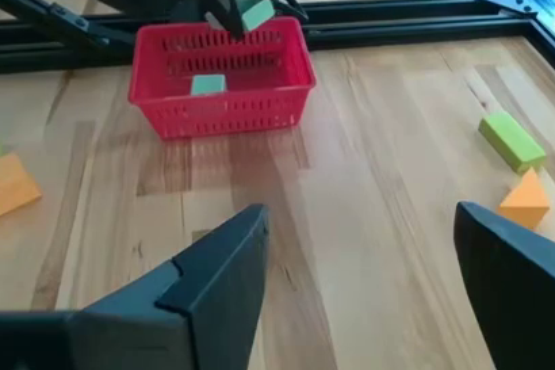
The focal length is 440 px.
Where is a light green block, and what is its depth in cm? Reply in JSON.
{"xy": [501, 130], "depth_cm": 41.8}
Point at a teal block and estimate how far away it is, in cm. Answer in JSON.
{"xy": [215, 79], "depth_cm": 41.4}
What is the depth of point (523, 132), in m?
0.42
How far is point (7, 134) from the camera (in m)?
0.40
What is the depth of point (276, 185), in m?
0.37
